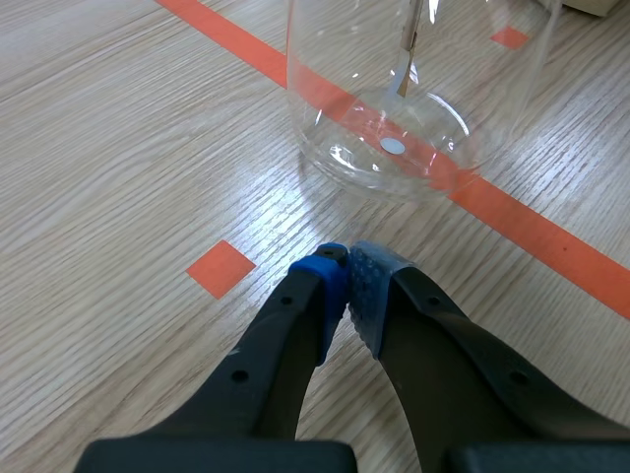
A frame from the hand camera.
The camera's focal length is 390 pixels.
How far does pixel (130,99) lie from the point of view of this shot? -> 0.205 meters
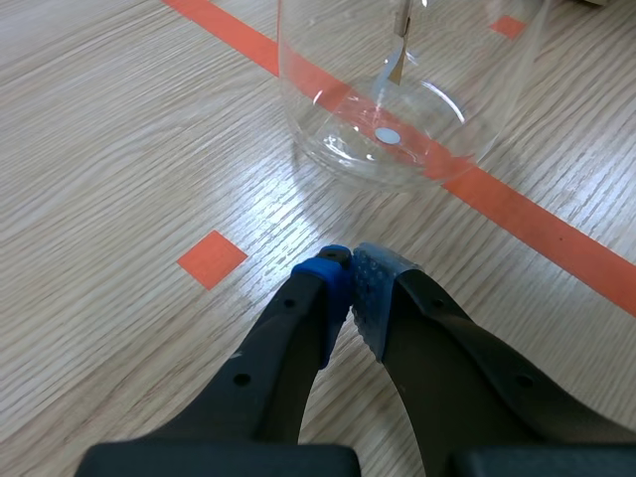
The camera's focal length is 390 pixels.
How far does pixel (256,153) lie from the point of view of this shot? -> 0.177 meters
